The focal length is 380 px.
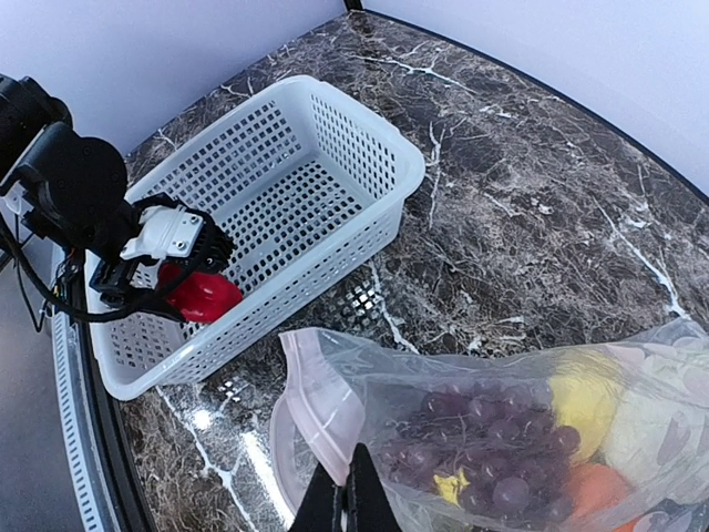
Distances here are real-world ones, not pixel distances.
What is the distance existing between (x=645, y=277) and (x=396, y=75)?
17.73 inches

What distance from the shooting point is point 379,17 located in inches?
26.43

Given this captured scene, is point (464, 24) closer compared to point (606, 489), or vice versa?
point (606, 489)

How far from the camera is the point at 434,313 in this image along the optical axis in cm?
34.1

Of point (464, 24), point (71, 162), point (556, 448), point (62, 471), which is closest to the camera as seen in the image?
point (71, 162)

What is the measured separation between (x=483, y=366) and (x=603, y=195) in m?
0.238

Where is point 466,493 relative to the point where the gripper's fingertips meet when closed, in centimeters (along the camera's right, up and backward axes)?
(8.2, -10.0, -12.1)

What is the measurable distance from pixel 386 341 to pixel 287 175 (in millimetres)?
261

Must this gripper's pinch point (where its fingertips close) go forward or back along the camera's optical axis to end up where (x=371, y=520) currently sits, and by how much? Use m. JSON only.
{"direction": "back", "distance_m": 0.032}

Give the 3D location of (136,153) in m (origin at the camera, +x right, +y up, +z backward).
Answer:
(-0.430, 0.235, -0.685)

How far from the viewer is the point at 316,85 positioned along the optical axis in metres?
0.400

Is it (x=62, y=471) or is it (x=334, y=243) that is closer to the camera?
(x=334, y=243)

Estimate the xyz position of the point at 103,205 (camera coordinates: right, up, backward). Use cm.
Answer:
(-15.6, 4.0, -21.0)

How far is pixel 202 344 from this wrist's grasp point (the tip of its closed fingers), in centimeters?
21.0

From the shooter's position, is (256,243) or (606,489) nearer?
(606,489)

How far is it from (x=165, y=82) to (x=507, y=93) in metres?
0.657

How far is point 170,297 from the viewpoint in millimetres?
326

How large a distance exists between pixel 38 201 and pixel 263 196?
309mm

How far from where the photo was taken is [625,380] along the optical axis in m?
0.230

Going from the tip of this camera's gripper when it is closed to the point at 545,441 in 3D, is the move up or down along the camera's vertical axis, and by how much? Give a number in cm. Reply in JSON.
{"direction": "down", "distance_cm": 7.2}

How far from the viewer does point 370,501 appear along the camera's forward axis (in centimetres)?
6.7

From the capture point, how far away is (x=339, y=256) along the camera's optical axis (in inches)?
12.71

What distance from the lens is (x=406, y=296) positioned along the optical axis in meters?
0.359

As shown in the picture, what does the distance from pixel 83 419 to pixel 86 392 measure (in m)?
0.038

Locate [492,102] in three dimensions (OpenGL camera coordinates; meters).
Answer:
(0.200, 0.221, -0.453)

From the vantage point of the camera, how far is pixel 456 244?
36.9 cm

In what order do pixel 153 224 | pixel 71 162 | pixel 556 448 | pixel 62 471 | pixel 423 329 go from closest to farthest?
1. pixel 71 162
2. pixel 556 448
3. pixel 153 224
4. pixel 423 329
5. pixel 62 471
